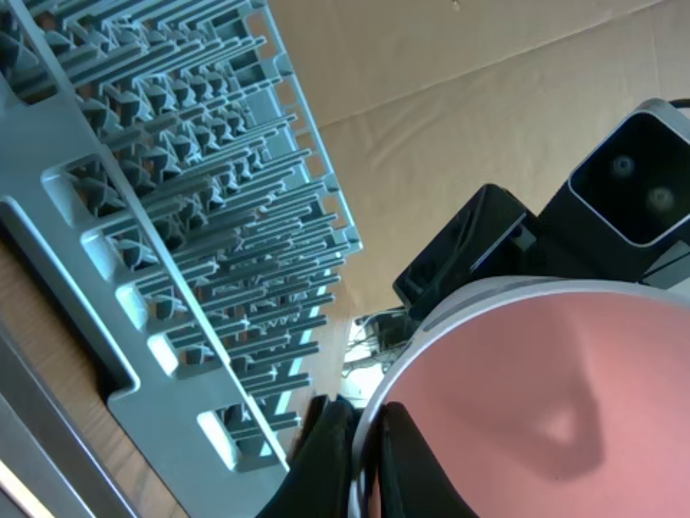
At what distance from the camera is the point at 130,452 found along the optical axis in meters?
0.351

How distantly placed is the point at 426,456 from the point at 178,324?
27.3 centimetres

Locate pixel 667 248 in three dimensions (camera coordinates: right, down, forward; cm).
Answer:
(12.7, -0.4, 17.7)

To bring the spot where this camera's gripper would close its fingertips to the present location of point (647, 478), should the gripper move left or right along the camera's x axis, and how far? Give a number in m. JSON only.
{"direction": "right", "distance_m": 0.077}

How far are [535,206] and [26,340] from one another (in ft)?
2.738

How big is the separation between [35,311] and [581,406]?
0.324 meters

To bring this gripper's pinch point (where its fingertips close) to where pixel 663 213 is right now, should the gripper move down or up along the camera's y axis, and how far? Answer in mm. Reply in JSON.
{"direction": "up", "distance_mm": 51}

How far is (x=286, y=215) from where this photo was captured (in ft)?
2.050

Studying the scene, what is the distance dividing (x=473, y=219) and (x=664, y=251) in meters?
0.076

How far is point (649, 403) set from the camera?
11.3cm

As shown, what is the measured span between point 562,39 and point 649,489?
33.25 inches

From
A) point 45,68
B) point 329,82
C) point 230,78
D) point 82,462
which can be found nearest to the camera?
point 45,68

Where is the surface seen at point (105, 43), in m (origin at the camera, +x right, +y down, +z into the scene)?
(-0.212, -0.191, 0.421)

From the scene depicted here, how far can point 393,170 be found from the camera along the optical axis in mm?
903

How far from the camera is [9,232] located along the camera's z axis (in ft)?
1.009

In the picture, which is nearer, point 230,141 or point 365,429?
point 365,429

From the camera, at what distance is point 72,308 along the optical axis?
31.9 cm

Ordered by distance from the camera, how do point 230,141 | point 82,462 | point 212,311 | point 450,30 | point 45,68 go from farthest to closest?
point 450,30, point 230,141, point 212,311, point 82,462, point 45,68

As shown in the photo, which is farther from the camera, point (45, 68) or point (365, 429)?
point (45, 68)

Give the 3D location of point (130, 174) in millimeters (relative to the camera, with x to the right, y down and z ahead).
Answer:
(-186, -73, 413)

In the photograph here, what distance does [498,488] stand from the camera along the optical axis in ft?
0.426

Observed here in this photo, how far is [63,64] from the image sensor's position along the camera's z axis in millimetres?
294

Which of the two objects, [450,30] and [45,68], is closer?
[45,68]

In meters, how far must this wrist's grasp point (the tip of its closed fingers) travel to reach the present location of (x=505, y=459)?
0.061

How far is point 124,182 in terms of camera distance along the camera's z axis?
27.5 cm

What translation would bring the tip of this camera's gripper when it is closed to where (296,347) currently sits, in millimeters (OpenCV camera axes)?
(-59, 70, 460)

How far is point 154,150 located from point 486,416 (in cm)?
41.9
